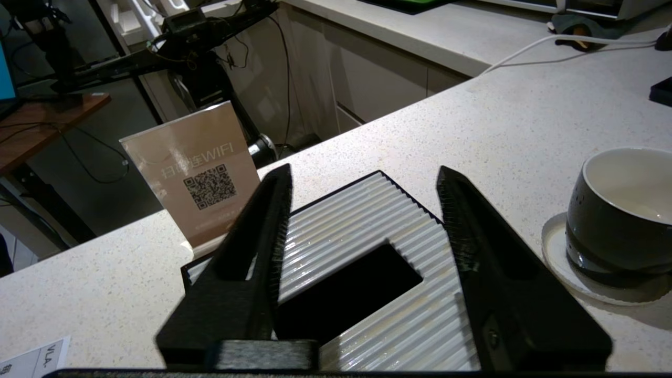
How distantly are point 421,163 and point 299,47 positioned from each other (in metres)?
1.281

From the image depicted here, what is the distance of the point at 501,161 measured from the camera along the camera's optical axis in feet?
1.453

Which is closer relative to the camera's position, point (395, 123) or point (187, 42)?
point (395, 123)

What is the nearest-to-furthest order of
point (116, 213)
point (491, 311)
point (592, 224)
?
point (491, 311) < point (592, 224) < point (116, 213)

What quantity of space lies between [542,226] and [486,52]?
46.7cm

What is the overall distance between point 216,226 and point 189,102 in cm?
100.0

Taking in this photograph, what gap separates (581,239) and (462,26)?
0.684m

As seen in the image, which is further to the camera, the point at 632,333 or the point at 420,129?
the point at 420,129

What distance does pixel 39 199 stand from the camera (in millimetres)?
989

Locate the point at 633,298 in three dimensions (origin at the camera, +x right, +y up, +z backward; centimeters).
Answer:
(25.4, -8.9, -29.3)

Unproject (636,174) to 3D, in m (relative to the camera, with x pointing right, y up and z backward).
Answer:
(0.251, 0.018, -0.287)

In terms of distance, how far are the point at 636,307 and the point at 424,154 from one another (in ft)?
0.901

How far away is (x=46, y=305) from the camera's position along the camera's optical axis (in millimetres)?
377

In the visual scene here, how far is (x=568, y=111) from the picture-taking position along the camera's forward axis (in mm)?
500

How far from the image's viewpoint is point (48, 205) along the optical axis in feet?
3.345

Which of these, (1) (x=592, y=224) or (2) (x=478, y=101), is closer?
(1) (x=592, y=224)

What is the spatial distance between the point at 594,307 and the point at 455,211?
0.272 metres

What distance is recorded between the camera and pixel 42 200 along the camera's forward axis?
1.001 metres

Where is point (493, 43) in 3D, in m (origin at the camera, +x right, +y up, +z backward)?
(0.325, 0.317, -0.712)

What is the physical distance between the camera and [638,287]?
29.8cm

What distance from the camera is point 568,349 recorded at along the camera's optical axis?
67 mm

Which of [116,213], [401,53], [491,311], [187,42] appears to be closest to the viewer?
[491,311]

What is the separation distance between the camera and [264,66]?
5.170 ft
